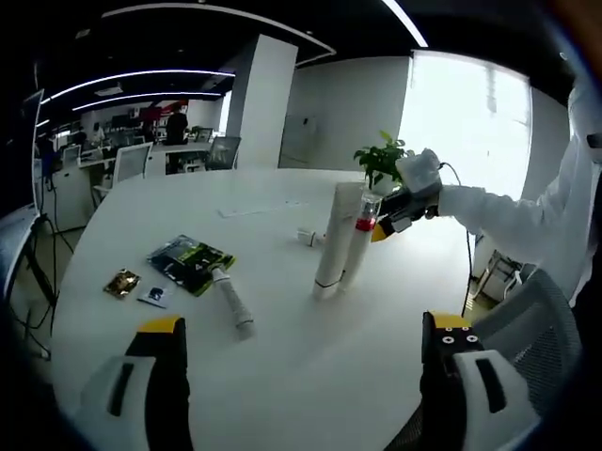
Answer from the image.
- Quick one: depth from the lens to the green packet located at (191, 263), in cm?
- roughly 31 cm
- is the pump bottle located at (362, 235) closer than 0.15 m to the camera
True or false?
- false
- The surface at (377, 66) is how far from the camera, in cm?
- roughly 209 cm
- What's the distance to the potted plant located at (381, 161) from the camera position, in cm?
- roughly 97 cm
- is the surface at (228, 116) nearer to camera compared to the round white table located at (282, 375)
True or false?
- false
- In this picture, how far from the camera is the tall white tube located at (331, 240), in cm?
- roughly 25 cm
